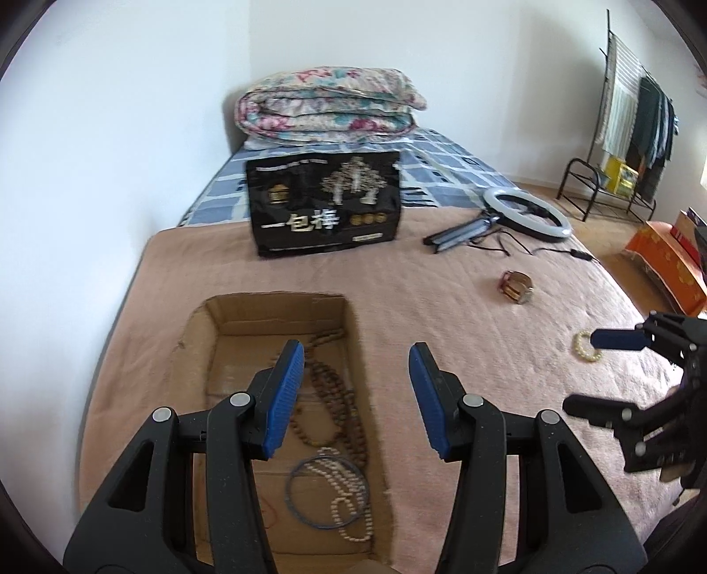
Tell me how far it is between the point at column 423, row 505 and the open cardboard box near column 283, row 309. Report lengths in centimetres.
Best guess: 24.2 centimetres.

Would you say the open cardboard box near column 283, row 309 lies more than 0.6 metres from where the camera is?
No.

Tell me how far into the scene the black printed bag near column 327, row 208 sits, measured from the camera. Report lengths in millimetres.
I'd say 393 millimetres.

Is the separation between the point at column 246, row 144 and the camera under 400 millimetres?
No.

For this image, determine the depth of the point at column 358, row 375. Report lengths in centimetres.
23.2 centimetres or so.

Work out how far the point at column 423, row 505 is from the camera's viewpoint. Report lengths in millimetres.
Depth: 172 millimetres.

